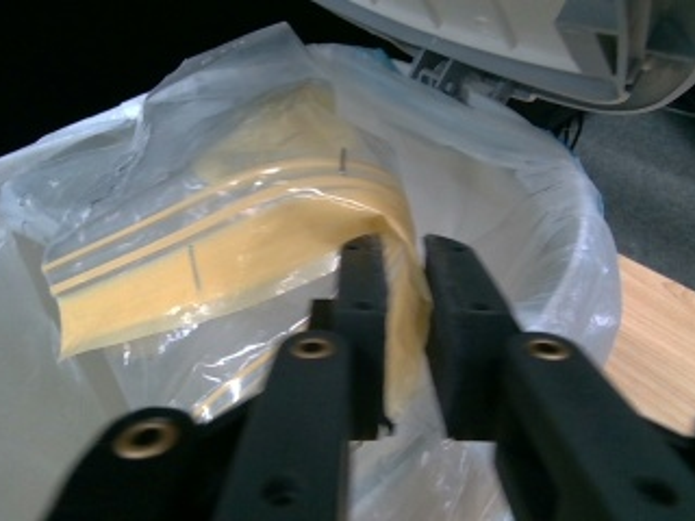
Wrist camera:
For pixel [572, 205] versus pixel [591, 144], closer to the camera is pixel [572, 205].
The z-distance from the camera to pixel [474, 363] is 3in.
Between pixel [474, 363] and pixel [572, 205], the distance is 3in.
